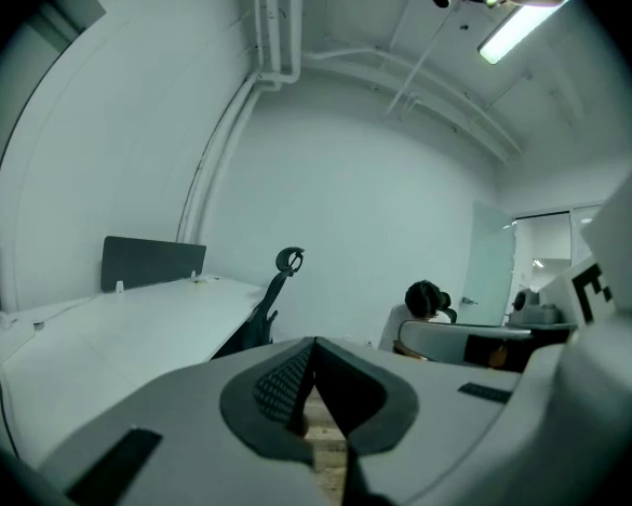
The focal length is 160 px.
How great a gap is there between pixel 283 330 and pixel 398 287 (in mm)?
1250

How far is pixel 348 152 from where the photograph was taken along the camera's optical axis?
1531 mm

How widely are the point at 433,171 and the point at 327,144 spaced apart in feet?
4.453

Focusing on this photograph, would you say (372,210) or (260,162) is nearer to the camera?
(260,162)

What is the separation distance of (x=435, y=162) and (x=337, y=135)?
1.320m

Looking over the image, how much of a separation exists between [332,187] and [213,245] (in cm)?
122.4

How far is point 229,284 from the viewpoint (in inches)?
46.42

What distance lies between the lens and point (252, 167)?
1.378 m

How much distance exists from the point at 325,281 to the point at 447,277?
5.030ft

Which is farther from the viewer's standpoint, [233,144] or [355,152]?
[355,152]

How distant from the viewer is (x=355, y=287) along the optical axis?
1549 mm

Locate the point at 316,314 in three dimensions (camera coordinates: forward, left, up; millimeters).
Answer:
(1497, 0, -583)

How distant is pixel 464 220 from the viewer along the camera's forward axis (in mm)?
1728

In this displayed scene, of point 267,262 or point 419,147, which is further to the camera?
point 419,147

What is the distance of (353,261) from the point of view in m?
1.545

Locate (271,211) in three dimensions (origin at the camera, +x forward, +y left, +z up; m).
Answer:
(1.417, 0.396, 0.375)

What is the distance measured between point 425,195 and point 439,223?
0.374 m

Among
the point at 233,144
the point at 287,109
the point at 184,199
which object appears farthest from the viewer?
the point at 287,109

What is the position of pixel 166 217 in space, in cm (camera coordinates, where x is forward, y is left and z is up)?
(82.9, 96.1, 23.5)

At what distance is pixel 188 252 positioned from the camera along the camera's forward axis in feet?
3.127

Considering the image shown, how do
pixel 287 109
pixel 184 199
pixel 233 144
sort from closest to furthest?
pixel 184 199
pixel 233 144
pixel 287 109

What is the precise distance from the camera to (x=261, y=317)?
84.1cm

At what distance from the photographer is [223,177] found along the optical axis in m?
1.266
